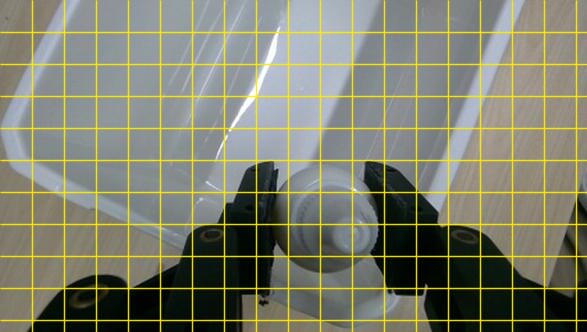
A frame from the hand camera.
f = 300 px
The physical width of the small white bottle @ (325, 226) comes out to 2.9 cm.
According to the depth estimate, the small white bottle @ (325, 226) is 7.8 cm from the camera.
